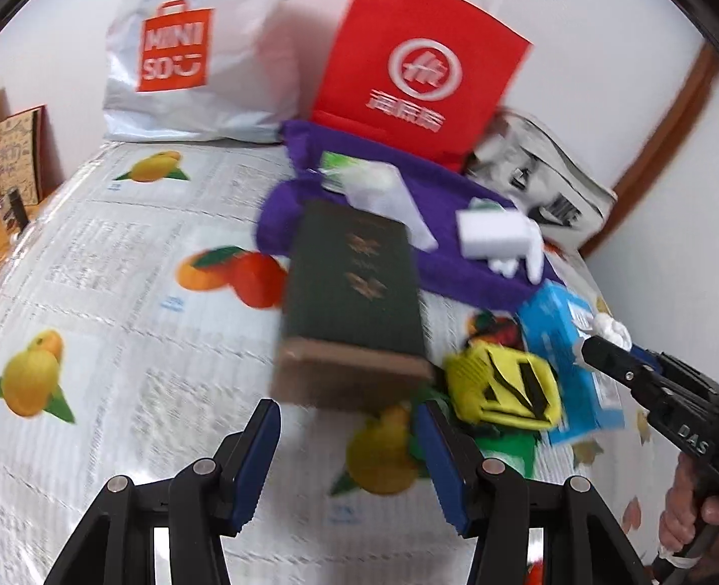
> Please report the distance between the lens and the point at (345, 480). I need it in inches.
~6.1 inches
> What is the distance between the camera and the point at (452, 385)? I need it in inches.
~8.3 inches
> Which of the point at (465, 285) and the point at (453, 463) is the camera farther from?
the point at (465, 285)
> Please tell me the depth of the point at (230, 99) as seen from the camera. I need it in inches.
~10.4 inches
